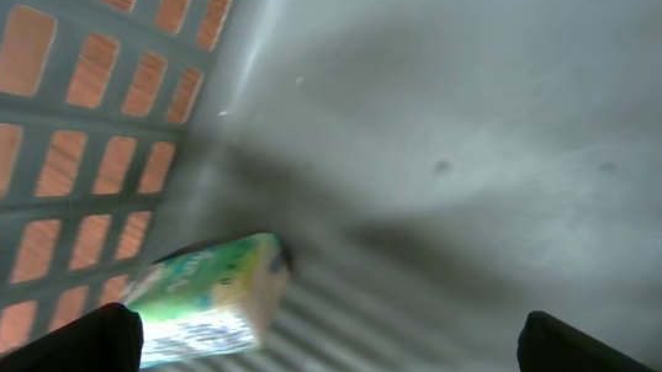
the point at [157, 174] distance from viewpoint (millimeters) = 188
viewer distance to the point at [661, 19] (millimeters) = 151
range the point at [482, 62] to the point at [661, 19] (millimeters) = 64
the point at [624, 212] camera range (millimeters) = 159
